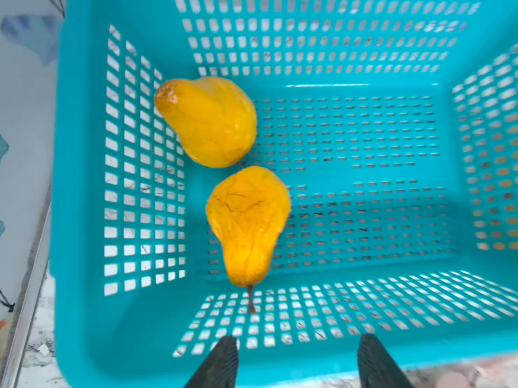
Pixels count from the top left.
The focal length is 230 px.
From the camera's view, to sweep the stemless pear located at (x=209, y=124) away from the gripper, do you sweep to the left?
yes
With the gripper at the image centre, which of its sides is less likely to bump the teal basket located at (x=74, y=217), left or right?
right
